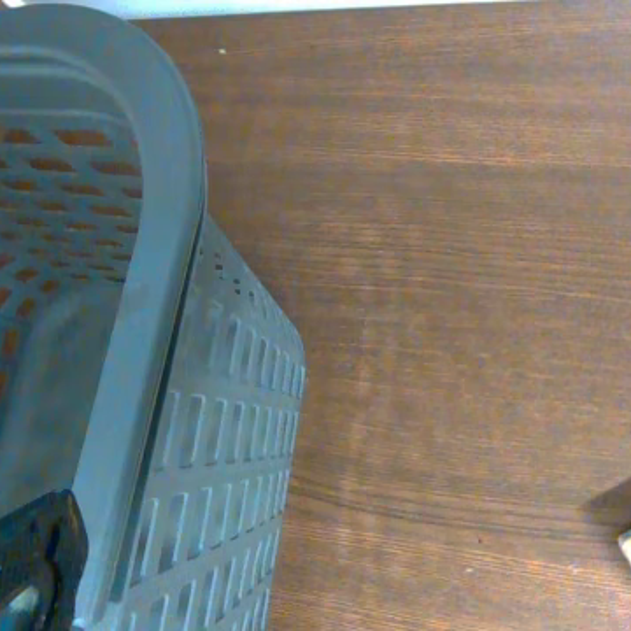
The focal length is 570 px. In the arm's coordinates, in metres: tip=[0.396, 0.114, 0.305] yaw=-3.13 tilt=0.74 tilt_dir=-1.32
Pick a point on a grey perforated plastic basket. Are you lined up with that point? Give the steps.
Grey perforated plastic basket: pixel (18, 248)
Spot straight below the gripper: (461, 479)
Error right in the image ≈ -0.285 m
Error up in the image ≈ 0.148 m
Image right, in the arm's axes = (cos(yaw), sin(yaw)) = (cos(-3.13), sin(-3.13)) = (-1.000, -0.012)
Image up, in the arm's axes = (-sin(yaw), cos(yaw)) = (0.012, -1.000)
Move = error right × image right + error up × image up = -0.285 × (-1.000, -0.012) + 0.148 × (0.012, -1.000) = (0.287, -0.145) m
Target = tip + move = (0.396, 0.114) + (0.287, -0.145) = (0.683, -0.031) m
Distance to move = √(0.287² + (-0.145)²) = 0.322 m
Lined up (within 0.02 m)? 0.322 ≥ 0.02, so no
